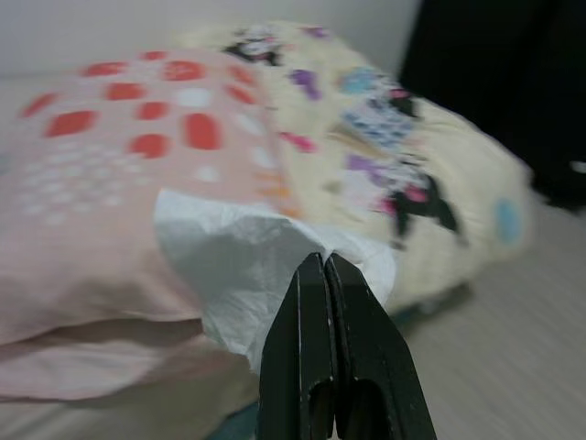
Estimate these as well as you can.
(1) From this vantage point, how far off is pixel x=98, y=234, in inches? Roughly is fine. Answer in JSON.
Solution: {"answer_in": 16}
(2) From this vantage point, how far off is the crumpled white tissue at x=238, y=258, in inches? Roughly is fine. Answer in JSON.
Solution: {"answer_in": 5}
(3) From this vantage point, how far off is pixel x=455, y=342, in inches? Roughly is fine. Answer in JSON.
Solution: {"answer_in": 39}
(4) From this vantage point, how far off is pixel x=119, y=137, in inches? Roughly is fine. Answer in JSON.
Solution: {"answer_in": 19}
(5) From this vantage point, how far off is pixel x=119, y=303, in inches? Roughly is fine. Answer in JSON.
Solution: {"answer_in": 16}
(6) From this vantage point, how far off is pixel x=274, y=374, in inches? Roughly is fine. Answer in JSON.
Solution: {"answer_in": 3}
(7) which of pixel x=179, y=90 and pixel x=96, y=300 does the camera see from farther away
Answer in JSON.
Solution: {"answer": "pixel x=179, y=90"}
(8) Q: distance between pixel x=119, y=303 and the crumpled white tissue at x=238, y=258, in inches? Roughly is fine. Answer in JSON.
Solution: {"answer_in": 13}
